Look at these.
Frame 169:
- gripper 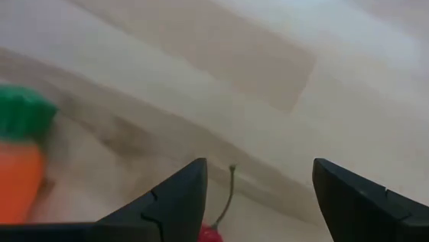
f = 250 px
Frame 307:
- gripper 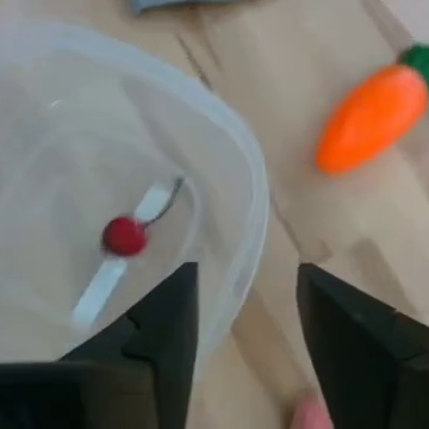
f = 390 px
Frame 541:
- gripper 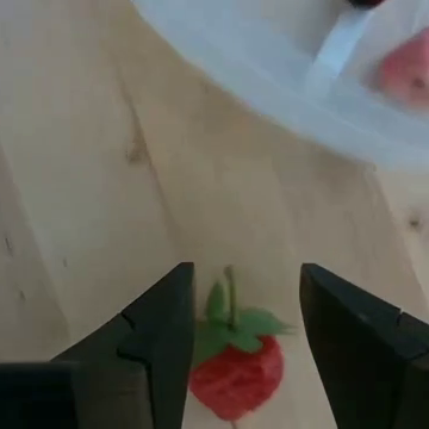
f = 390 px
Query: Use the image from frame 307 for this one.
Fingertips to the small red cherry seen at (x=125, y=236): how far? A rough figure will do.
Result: Around 12 cm to the small red cherry seen at (x=125, y=236).
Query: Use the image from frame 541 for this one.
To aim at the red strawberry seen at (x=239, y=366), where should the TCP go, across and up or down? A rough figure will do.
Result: The offset is 0 cm left and 3 cm down.
